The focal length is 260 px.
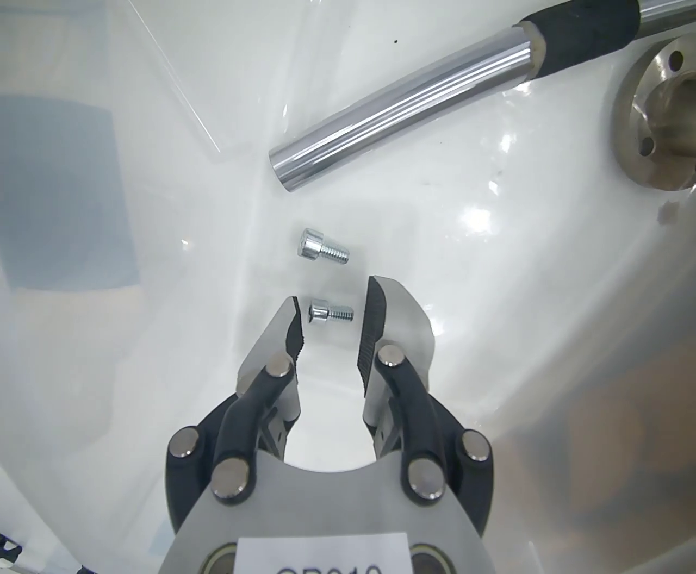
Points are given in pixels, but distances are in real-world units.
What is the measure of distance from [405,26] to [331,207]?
0.268 ft

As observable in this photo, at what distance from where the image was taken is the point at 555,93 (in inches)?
4.10

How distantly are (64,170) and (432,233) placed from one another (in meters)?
0.179

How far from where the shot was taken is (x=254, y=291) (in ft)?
0.491

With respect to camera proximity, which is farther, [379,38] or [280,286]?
[280,286]

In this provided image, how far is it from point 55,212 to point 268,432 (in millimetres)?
142

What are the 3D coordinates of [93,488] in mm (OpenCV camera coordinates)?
(-215, 182, 206)

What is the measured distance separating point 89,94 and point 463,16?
0.158 metres

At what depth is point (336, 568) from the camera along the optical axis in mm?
42

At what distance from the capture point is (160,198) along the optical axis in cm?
12.4

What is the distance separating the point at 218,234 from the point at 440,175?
11.6 cm

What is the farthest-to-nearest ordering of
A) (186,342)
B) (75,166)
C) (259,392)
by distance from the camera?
(186,342) → (75,166) → (259,392)

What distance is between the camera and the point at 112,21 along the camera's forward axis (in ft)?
0.296

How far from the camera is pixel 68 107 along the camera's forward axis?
100 mm

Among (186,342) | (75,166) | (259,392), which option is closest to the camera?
(259,392)

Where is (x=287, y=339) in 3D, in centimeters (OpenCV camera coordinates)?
(-2.0, 2.3, 10.0)

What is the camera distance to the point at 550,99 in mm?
105

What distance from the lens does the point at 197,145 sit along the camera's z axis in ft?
0.391

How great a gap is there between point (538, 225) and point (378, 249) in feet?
0.282

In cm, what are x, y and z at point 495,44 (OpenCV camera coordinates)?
(5.9, -9.0, 9.2)

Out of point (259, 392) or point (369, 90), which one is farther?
point (369, 90)

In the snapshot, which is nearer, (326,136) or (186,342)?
(326,136)

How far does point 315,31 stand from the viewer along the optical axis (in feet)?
0.331
